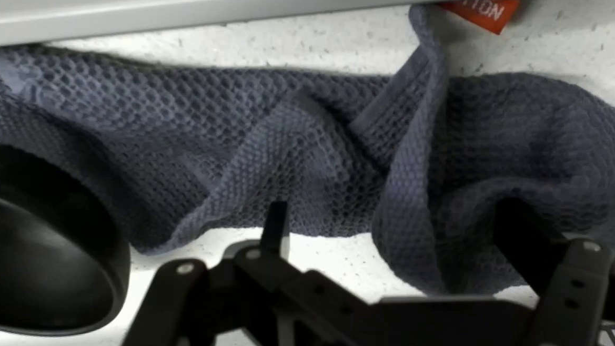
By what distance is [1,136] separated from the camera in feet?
0.577

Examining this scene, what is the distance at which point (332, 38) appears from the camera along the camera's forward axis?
0.161 meters

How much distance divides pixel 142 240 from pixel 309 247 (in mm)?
101

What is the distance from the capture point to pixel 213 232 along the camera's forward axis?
24.7 centimetres

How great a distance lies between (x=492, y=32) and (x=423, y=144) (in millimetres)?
53

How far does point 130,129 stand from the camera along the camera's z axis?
0.568 feet

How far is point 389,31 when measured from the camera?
0.157m

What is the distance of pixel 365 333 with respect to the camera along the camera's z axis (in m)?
0.076

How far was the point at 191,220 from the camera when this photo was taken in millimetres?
178

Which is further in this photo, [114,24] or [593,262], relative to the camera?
[114,24]

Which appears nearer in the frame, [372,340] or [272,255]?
[372,340]

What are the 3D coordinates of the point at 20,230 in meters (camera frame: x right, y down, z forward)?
(-0.168, 0.034, 0.230)

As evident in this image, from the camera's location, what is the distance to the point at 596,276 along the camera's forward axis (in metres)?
0.090

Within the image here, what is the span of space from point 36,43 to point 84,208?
72 millimetres

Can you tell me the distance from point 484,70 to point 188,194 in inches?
6.24

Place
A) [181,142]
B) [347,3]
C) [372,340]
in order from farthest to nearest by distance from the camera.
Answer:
1. [181,142]
2. [347,3]
3. [372,340]

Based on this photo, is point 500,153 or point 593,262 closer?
point 593,262

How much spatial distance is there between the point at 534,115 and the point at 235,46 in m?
0.128

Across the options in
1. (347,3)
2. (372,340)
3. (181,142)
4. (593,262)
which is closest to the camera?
(372,340)

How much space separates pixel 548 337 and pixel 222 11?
13.7 centimetres

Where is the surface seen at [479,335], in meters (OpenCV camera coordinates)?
(0.036, 0.034, 0.079)

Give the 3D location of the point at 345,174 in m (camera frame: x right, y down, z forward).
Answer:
(0.016, 0.001, 0.164)

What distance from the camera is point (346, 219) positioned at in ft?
0.600
